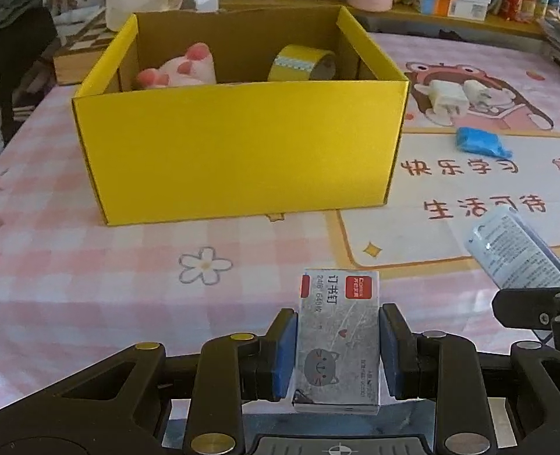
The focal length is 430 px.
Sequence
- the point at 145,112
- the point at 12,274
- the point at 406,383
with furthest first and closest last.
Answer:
the point at 12,274 → the point at 145,112 → the point at 406,383

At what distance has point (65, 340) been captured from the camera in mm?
312

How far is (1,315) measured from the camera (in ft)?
0.978

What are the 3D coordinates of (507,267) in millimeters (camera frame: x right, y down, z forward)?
(107, 20, 186)

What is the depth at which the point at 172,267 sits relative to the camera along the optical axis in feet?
1.046

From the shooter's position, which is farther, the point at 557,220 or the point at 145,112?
the point at 557,220

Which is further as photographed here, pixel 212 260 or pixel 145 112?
pixel 212 260

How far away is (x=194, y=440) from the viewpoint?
64 millimetres

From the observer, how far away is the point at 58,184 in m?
0.390

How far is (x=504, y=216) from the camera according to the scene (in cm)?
19.3

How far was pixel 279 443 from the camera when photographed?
0.205 ft

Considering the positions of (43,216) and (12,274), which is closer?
(12,274)

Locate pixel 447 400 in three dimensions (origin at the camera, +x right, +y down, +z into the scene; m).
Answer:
(0.030, 0.032, 0.070)

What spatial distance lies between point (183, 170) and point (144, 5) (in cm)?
36.2

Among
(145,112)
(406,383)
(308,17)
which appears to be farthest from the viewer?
(308,17)

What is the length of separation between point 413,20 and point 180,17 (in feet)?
1.675

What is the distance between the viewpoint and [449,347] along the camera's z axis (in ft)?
0.299

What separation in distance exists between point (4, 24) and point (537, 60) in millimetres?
1043

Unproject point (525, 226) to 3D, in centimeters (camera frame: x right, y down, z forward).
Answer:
(11.9, 0.0, 18.7)

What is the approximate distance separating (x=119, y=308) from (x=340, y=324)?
20.3 centimetres

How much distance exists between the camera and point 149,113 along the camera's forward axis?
0.283m

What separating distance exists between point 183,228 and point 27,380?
0.227m

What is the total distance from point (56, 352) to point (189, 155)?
20.0 cm
